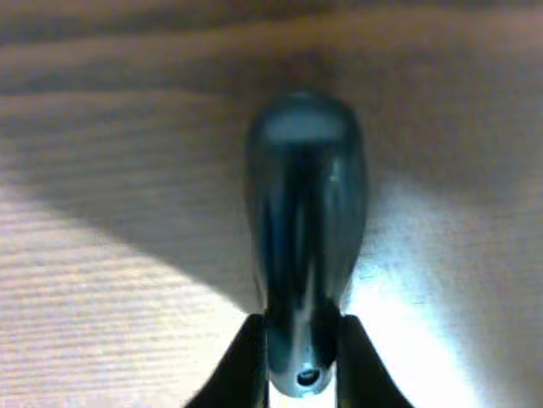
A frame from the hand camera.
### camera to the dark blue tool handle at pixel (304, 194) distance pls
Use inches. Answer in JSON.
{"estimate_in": 2.9}

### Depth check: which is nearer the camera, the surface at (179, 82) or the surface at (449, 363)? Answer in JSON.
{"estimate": "surface at (179, 82)"}

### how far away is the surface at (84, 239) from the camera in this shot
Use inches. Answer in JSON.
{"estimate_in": 3.7}

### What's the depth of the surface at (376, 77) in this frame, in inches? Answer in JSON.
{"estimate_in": 2.7}

